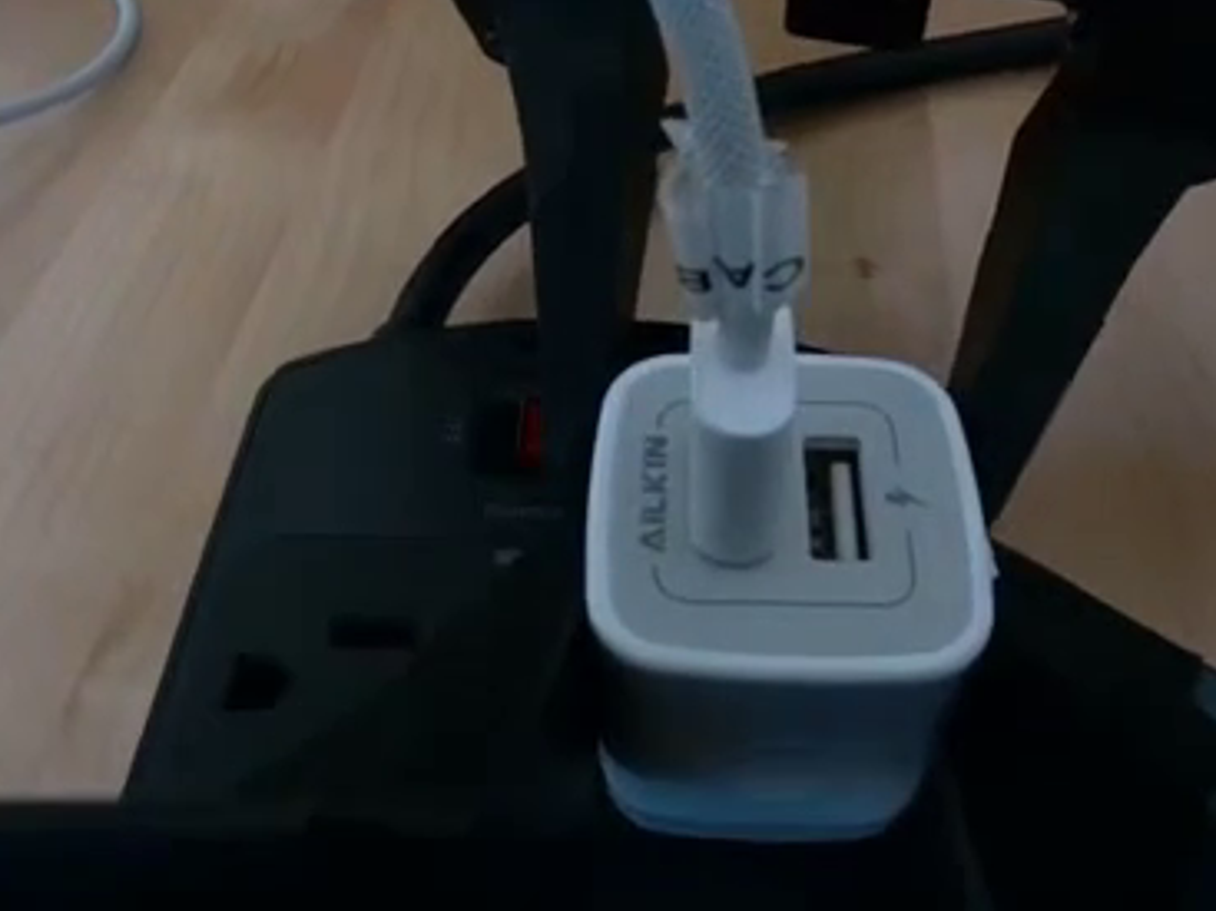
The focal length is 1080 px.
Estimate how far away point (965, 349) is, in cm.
14.3
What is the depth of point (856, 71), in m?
0.26
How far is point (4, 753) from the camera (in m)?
0.15
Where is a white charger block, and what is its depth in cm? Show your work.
Pixel: (790, 657)
Opposite edges: (588, 597), (992, 597)
Size in pixels = 992 - 588 = 404 px
True size ≈ 3.1 cm
Depth = focal length · true size / size in pixels = 1080 · 3.1 / 404 = 8.3 cm
